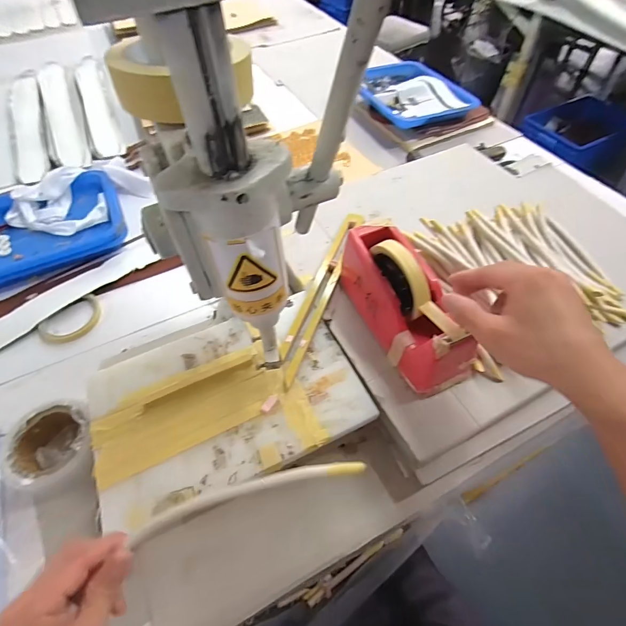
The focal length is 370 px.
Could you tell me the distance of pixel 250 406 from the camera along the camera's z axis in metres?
0.420

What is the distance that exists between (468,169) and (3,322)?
80.9 centimetres

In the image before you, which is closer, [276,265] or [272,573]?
[276,265]

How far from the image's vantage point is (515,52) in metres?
1.637

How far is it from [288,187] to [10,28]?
5.084 feet

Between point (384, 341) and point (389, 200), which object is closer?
point (384, 341)

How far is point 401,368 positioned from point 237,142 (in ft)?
1.016

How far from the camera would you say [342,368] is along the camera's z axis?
44.4 centimetres

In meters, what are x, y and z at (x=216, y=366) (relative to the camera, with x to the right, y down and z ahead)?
(-0.118, 0.065, 0.448)

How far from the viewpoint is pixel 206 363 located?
17.83 inches

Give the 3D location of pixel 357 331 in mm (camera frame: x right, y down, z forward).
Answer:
(58, 25, 474)

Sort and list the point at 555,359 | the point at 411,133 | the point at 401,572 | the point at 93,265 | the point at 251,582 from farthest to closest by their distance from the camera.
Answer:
the point at 411,133 → the point at 93,265 → the point at 401,572 → the point at 251,582 → the point at 555,359

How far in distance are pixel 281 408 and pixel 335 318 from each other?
0.460ft

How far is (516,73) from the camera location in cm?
167.3

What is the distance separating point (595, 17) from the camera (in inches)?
53.74

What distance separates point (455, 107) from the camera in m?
0.800

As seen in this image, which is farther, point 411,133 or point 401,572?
point 411,133

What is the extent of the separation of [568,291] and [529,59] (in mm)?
1854

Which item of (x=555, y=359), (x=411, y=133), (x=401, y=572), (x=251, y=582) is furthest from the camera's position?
(x=411, y=133)

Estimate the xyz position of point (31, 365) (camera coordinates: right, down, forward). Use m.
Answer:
(-0.394, 0.074, 0.513)

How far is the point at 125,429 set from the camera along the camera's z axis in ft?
1.332

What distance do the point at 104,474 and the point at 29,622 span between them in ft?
0.467

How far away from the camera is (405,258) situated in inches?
15.21
